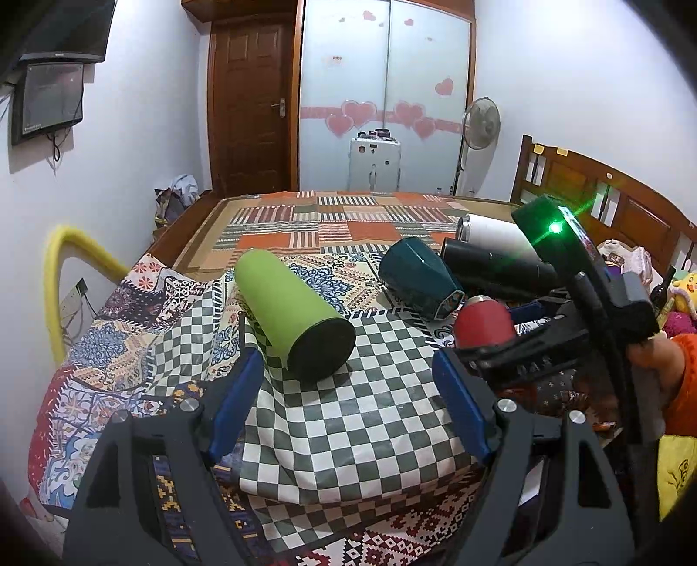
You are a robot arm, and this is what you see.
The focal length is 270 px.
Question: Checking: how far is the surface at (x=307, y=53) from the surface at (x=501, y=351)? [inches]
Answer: about 90.4 in

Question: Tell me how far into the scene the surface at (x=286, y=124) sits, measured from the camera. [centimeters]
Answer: about 227.2 cm

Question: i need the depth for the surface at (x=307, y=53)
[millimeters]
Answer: about 1506 mm

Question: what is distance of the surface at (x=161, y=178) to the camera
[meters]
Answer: about 1.513 m

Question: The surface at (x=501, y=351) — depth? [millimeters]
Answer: about 158 mm

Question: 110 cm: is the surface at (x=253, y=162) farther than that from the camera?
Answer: yep

